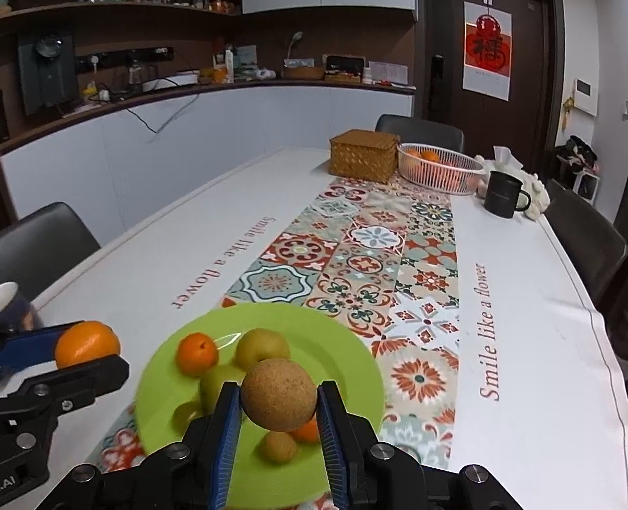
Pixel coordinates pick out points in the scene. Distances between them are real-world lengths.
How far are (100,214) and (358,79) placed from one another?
5.213 ft

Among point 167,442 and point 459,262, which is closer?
point 167,442

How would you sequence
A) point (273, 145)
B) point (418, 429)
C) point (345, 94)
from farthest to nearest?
point (273, 145) > point (345, 94) > point (418, 429)

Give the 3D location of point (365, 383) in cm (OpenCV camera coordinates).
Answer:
(4.8, 11.2, 26.6)

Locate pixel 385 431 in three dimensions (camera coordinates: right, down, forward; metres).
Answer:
(0.065, 0.148, 0.243)

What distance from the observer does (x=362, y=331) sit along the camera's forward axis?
349 millimetres

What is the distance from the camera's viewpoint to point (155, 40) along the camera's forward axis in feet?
4.500

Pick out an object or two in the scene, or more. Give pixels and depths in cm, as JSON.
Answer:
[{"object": "brown russet pear", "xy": [279, 394], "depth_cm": 9.9}, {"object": "plate", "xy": [346, 357], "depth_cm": 29.4}]

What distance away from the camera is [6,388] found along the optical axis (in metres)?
0.224

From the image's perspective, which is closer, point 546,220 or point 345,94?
point 546,220

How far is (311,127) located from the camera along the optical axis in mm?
1852

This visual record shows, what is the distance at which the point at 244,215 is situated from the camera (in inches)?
23.72

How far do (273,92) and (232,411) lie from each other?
2.025m

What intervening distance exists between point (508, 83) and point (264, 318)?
2301 millimetres

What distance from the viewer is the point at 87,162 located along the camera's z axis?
0.860m

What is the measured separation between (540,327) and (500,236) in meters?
0.281

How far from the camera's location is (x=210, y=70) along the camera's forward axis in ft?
5.029

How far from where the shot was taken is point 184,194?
4.464ft
